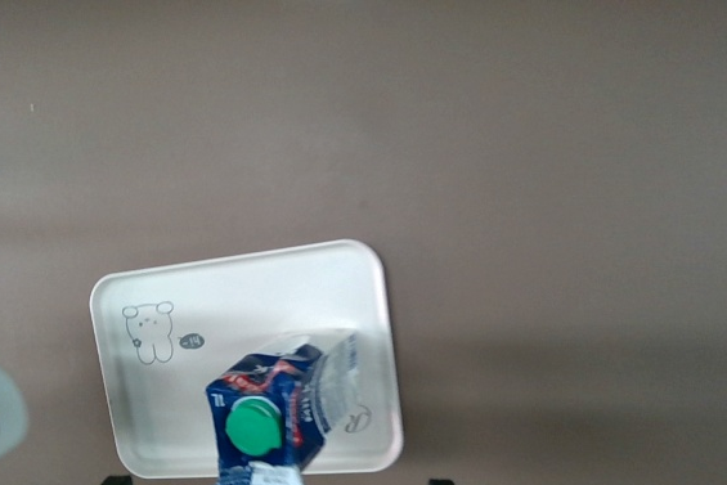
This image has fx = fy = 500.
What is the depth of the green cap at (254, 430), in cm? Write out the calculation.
Actual span ≈ 3.5 cm
Endpoints: (254, 398), (254, 456)
Span in the image = 456 - 398 = 58 px
Depth = focal length · actual span / span in the image = 500 · 3.5 / 58 = 30.2 cm
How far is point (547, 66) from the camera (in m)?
0.408
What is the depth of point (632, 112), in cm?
39.7
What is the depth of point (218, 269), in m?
0.497
